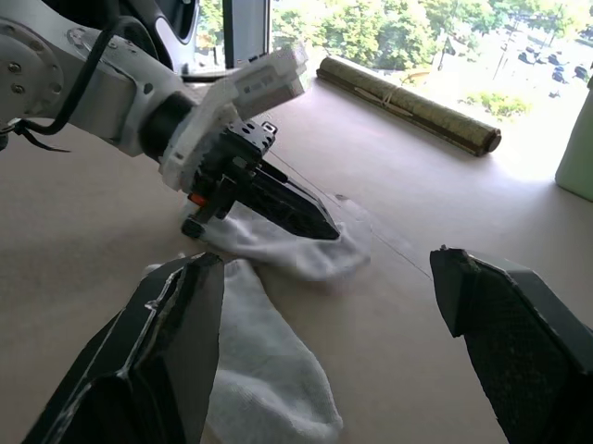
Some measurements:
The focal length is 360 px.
| the small light grey knit sock at (307, 252) camera depth | 28.1 cm. |
| estimated 3D distance, pixel (258, 363) to the small light grey knit sock at (307, 252) | 9.5 cm. |
| estimated depth of pixel (34, 280) | 25.1 cm. |
| pixel (258, 363) depth | 21.3 cm. |
| pixel (409, 128) camera distance | 50.1 cm. |
